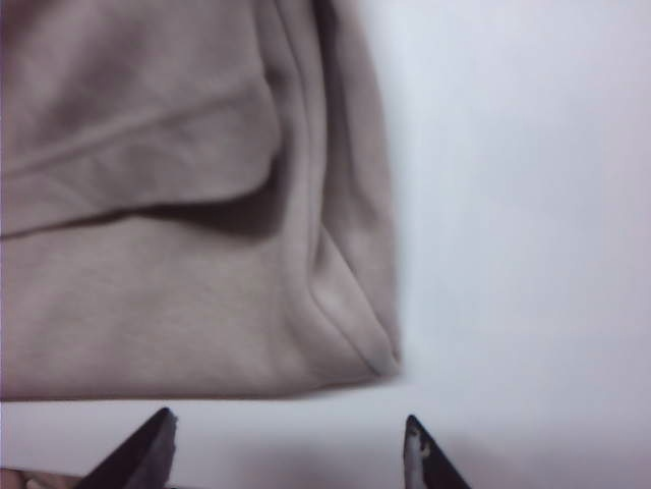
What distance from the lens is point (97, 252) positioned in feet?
0.53

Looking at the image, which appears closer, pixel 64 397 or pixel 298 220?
pixel 298 220

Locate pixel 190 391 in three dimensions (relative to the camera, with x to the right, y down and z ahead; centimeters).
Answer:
(-4.6, 4.9, 15.2)

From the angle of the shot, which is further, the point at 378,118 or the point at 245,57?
the point at 378,118

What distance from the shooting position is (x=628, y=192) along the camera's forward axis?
0.11 metres

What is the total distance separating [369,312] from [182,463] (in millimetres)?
84

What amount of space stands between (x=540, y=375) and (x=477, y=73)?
0.08m

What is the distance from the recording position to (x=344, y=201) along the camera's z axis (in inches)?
5.25

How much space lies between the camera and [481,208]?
0.12 meters

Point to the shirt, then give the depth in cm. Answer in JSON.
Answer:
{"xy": [154, 276], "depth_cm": 15.5}

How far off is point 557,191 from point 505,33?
4.3 cm

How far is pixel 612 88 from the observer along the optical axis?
4.44 inches

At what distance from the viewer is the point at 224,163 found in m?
0.12

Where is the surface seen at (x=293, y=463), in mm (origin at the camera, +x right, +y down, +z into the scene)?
(-12, 67, 142)

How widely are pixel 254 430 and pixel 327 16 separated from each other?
124 mm

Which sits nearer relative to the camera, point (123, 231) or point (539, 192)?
point (539, 192)

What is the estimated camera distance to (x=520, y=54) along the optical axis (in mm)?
119

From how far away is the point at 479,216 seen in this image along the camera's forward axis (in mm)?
123
